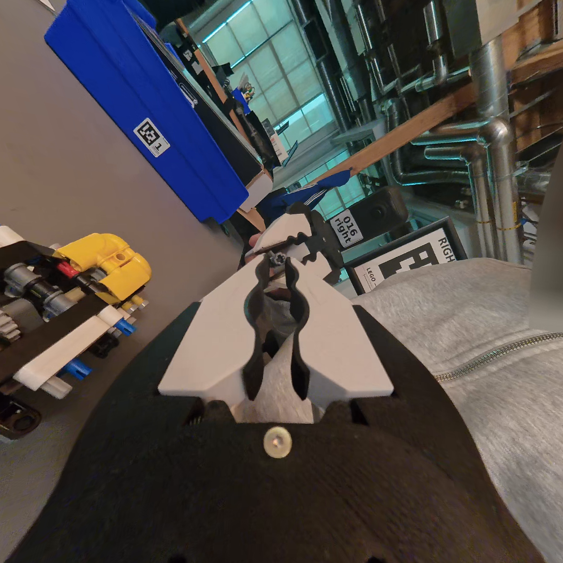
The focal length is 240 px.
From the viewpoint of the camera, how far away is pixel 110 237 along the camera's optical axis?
14.2 centimetres

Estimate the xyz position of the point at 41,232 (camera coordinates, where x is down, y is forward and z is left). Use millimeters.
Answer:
(-34, 164, 167)

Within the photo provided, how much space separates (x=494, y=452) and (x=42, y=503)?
25.3 cm

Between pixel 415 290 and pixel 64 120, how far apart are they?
0.442 metres

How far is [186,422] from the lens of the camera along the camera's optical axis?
0.057 m

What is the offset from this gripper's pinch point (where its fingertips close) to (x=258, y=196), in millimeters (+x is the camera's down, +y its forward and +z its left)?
(-149, 304, 44)

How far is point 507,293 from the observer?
26.3 centimetres

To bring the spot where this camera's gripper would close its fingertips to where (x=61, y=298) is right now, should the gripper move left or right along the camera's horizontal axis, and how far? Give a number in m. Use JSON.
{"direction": "left", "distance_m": 0.089}

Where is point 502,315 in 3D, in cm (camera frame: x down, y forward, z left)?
(3.5, 24.1, -22.5)

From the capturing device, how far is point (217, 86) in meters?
1.340

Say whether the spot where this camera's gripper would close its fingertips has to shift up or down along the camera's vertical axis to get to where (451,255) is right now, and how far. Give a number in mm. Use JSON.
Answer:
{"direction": "up", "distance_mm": 59}

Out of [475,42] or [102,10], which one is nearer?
[102,10]

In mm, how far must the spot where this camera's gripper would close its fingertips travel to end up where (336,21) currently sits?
5740

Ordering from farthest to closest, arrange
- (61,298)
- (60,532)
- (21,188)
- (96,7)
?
(96,7), (21,188), (61,298), (60,532)

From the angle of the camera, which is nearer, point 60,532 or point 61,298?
point 60,532

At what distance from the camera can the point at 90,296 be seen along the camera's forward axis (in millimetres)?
104

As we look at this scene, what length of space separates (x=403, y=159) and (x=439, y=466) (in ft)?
14.850

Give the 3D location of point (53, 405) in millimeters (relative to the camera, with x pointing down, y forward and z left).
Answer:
(66, 125, 121)

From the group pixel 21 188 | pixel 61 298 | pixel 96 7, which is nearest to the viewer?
pixel 61 298

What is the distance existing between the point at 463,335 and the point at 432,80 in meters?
3.194

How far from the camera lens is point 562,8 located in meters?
1.901

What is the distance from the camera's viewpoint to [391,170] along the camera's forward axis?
392.6cm

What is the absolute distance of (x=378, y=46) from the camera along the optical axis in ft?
11.441

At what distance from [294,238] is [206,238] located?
256 millimetres

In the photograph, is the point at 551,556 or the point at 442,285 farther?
the point at 442,285

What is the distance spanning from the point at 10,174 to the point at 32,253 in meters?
0.127

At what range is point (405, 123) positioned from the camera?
8.139 feet
